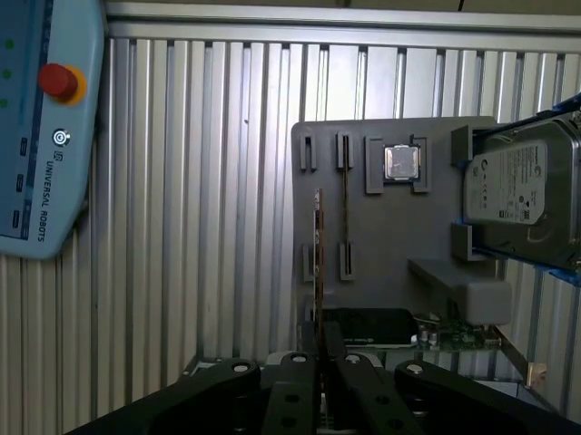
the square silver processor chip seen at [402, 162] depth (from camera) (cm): 34.7
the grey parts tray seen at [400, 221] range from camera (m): 0.362
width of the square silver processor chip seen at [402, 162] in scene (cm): 3.2
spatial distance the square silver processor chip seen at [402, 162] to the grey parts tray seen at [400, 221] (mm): 59
